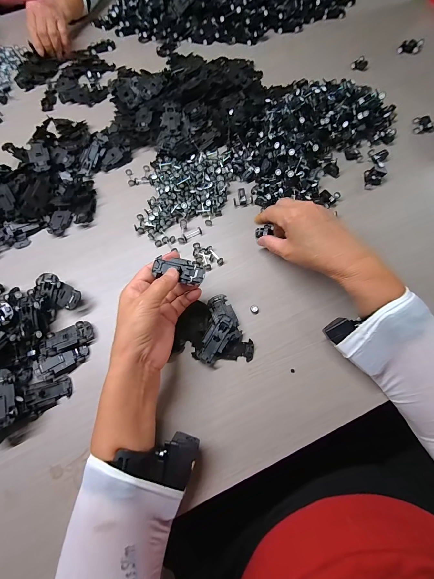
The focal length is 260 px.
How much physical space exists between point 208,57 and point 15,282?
60.0 cm

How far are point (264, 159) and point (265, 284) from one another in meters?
0.209

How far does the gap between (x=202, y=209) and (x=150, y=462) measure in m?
0.344

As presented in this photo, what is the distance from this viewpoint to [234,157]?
1.474 feet

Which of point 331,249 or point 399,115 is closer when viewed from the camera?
point 331,249

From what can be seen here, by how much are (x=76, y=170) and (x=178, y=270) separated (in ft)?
1.062

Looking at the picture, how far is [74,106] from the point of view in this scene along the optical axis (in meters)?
0.541

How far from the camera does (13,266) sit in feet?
1.333

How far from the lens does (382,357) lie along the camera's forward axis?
281 mm

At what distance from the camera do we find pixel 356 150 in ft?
1.455

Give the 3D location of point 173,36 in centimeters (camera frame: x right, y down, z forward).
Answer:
(-10.0, -58.3, 59.5)

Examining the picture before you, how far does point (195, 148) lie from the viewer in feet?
1.517

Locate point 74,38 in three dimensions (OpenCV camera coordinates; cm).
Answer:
(-36.3, -63.8, 65.5)

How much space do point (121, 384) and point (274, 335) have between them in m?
0.195

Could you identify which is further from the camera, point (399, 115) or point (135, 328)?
point (399, 115)

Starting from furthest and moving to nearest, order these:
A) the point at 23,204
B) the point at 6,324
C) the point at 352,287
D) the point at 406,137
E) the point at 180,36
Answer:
the point at 180,36 → the point at 406,137 → the point at 23,204 → the point at 6,324 → the point at 352,287

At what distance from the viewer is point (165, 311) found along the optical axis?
1.056ft

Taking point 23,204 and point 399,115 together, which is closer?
point 23,204

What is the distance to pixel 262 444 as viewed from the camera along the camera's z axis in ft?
0.980

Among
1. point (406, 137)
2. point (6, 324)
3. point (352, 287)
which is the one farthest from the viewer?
point (406, 137)

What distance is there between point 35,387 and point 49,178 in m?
0.324

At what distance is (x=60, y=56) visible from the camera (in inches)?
23.23

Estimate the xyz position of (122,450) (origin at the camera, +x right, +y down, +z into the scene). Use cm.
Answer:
(-8.9, 15.1, 24.2)
